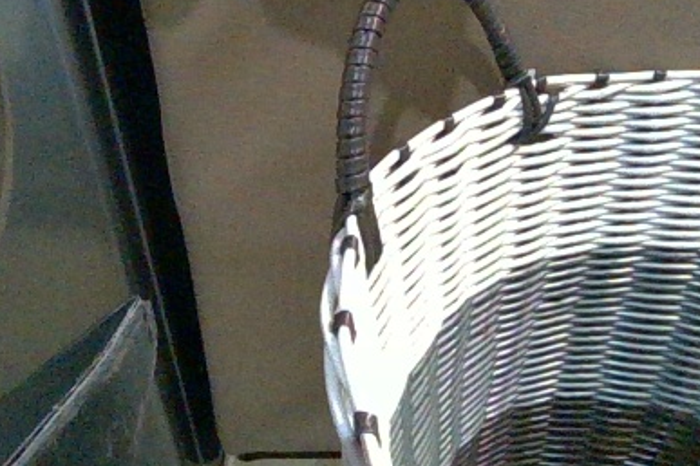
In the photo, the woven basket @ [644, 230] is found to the right of the gripper.
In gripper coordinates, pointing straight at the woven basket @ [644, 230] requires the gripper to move down.
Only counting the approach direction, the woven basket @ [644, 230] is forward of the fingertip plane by 11 inches.
